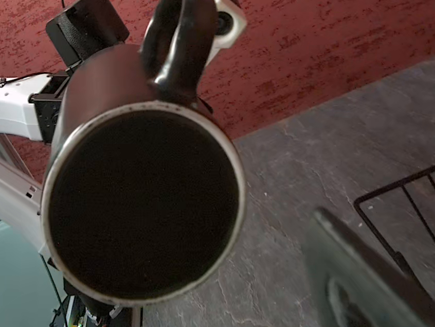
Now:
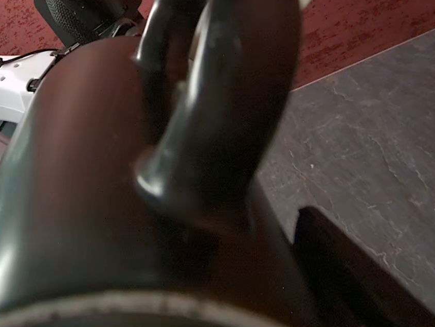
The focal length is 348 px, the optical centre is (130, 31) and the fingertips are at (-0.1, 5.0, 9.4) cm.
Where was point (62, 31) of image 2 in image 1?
[69, 51]
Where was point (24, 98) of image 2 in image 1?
[25, 109]
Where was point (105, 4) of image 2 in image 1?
[102, 36]
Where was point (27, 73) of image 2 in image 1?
[27, 90]
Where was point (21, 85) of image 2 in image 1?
[23, 99]
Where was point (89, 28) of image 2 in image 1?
[92, 49]
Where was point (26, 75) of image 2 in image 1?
[27, 91]
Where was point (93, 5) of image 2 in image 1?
[94, 35]
